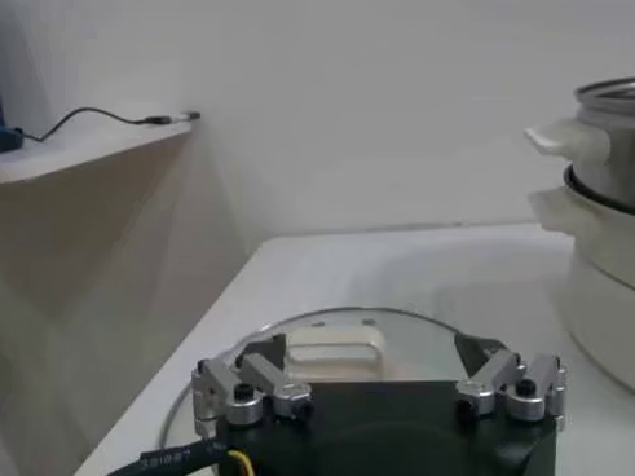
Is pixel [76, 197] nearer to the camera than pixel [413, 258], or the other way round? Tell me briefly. Going with pixel [413, 258].
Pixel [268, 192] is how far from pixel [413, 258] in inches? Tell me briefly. Around 11.2 in.
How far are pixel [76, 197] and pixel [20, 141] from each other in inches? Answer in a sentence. It comes to 10.9 in.
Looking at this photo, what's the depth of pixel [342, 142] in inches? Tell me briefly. Around 26.8 in.
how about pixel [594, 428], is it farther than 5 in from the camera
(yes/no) Yes
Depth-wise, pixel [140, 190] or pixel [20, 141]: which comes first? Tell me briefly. Pixel [20, 141], I think.
